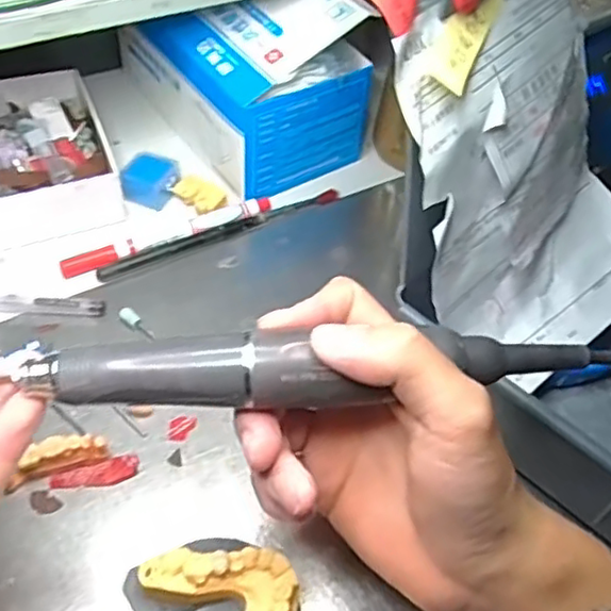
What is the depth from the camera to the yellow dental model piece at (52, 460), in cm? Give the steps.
Edges: (5, 489), (110, 454)
True span across the line of sight ≈ 5.1 cm
Span in pixels = √((110 − 5)² + (489 − 454)²) = 111 px
Focal length ≈ 690 px
Distance = focal length × true span ÷ span in pixels = 690 × 5.1 ÷ 111 = 31.7 cm
